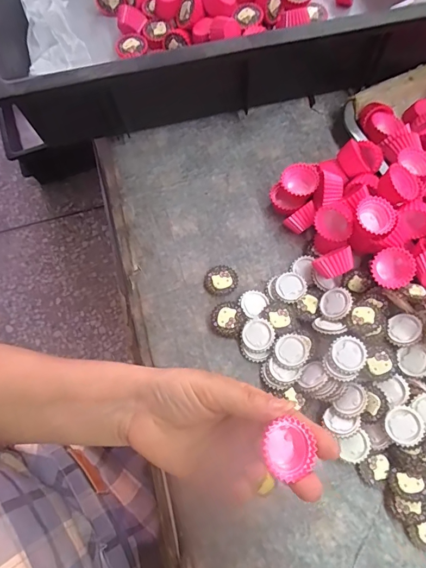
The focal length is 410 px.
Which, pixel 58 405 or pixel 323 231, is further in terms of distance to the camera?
pixel 323 231

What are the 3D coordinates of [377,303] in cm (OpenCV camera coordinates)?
(13.3, 1.6, 33.1)

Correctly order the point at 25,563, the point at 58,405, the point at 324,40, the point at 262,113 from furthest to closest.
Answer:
the point at 262,113
the point at 324,40
the point at 58,405
the point at 25,563

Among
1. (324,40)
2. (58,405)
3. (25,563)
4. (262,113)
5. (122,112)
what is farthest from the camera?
(262,113)

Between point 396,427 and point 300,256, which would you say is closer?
point 396,427

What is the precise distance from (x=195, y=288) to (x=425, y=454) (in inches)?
8.66

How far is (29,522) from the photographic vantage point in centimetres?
25.6

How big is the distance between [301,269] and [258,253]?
0.138 feet

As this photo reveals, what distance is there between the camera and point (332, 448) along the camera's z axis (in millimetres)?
236

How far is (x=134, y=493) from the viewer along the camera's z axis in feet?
1.32

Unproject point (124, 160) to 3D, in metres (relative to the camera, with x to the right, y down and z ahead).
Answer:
(-0.090, -0.125, 0.419)

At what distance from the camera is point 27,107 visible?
1.150ft

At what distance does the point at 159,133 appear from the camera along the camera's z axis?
0.43 m

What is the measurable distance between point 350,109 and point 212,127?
140 millimetres

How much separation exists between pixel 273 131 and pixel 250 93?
43mm

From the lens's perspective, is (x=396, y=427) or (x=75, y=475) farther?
(x=75, y=475)

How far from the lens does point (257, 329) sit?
0.34 meters

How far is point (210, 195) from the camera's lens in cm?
40.2

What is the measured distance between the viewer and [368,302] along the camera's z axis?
1.092ft

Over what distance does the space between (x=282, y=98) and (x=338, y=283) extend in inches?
8.38

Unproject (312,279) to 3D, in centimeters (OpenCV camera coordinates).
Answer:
(8.7, -0.4, 35.8)

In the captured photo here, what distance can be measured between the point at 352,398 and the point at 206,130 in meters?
0.30

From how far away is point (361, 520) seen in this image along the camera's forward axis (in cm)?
30.4
